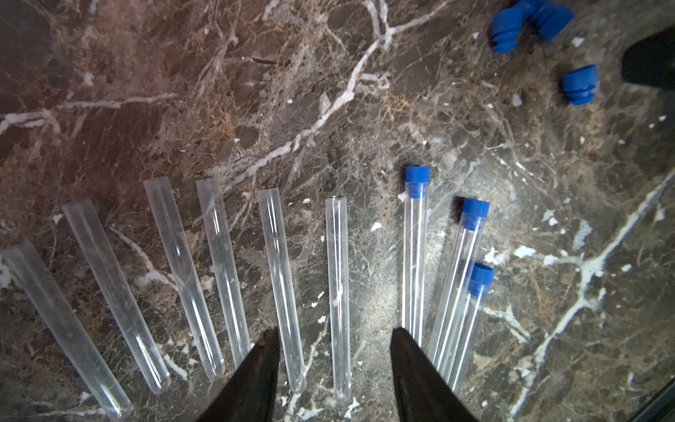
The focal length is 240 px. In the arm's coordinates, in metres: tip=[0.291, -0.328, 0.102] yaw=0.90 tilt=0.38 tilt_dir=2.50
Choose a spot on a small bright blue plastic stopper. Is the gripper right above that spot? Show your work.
Small bright blue plastic stopper: pixel (476, 208)
Going straight down, the gripper lands at: (334, 267)
Gap right in the image ≈ 0.097 m
Gap up in the image ≈ 0.042 m
Image right, in the arm's axes = (cos(yaw), sin(yaw)) = (cos(0.90), sin(0.90)) = (0.622, 0.783)
Image up, in the arm's axes = (-sin(yaw), cos(yaw)) = (-0.783, 0.622)
Move = gap right × image right + gap up × image up = 0.097 × (0.622, 0.783) + 0.042 × (-0.783, 0.622) = (0.027, 0.102) m
New position = tip + move = (0.291, -0.328) + (0.027, 0.102) = (0.318, -0.226) m
Length of the move = √(0.027² + 0.102²) = 0.106 m
Lined up (within 0.02 m)? 0.106 ≥ 0.02, so no
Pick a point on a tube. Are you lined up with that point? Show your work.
Tube: pixel (81, 214)
Going straight down, the gripper lands at: (334, 267)
Gap right in the image ≈ -0.187 m
Gap up in the image ≈ 0.039 m
Image right, in the arm's axes = (cos(yaw), sin(yaw)) = (cos(0.90), sin(0.90)) = (0.622, 0.783)
Image up, in the arm's axes = (-sin(yaw), cos(yaw)) = (-0.783, 0.622)
Move = gap right × image right + gap up × image up = -0.187 × (0.622, 0.783) + 0.039 × (-0.783, 0.622) = (-0.147, -0.122) m
New position = tip + move = (0.291, -0.328) + (-0.147, -0.122) = (0.144, -0.450) m
Length of the move = √((-0.147)² + (-0.122)²) = 0.191 m
Lined up (within 0.02 m)? 0.191 ≥ 0.02, so no
